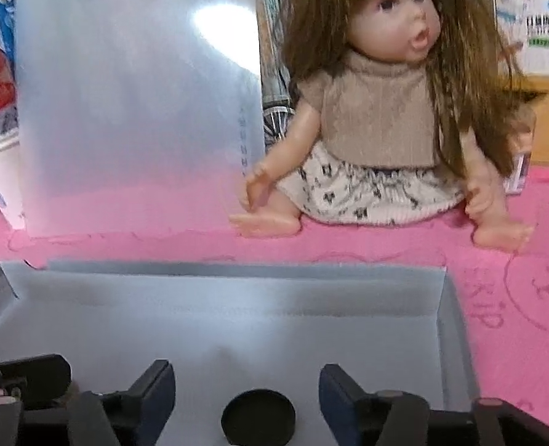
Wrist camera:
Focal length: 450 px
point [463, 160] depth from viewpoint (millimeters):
296
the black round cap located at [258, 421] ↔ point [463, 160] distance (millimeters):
217
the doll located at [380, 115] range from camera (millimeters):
318
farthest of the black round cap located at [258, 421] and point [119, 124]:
point [119, 124]
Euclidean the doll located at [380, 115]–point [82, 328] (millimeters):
248
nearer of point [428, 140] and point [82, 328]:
point [82, 328]
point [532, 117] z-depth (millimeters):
326
